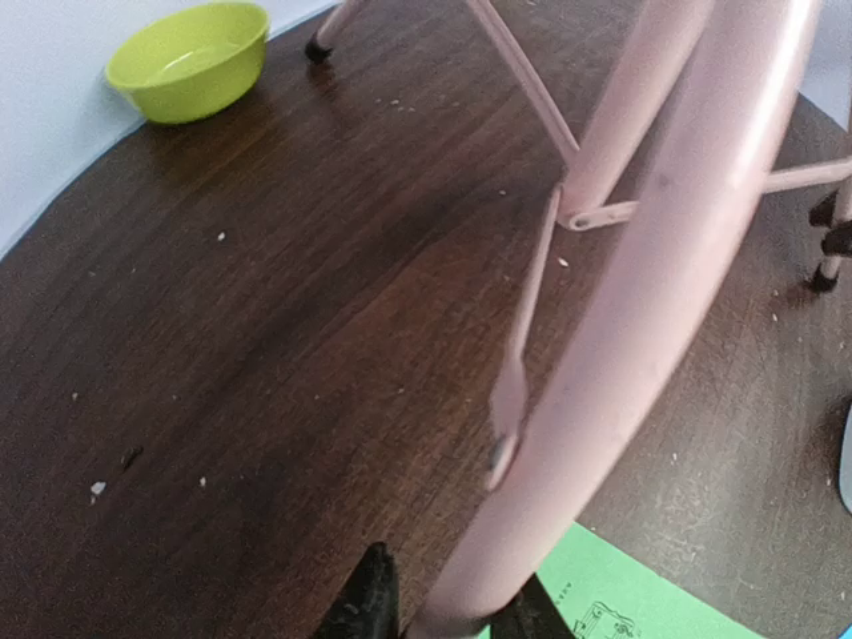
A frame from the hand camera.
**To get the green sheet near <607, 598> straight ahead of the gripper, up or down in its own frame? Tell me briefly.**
It's down.

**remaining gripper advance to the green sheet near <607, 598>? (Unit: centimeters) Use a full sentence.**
The along-axis distance from the fingertips to the green sheet near <607, 598> works out to 3.5 centimeters.

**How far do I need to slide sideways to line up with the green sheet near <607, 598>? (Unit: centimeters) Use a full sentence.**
The off-center distance of the green sheet near <607, 598> from the gripper centerline is 7.0 centimeters to the right.

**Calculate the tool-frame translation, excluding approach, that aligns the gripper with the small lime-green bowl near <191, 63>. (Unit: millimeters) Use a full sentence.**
Move the gripper 181 millimeters to the left and 161 millimeters up.

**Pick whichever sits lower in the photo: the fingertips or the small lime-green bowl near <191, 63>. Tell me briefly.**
In the photo, the fingertips appear lower than the small lime-green bowl near <191, 63>.

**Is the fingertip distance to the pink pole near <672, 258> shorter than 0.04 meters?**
Nope

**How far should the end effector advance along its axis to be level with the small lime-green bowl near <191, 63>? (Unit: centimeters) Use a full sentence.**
Counting only the direction the gripper points, the small lime-green bowl near <191, 63> is ahead of the jaw tips by 24.3 centimeters.

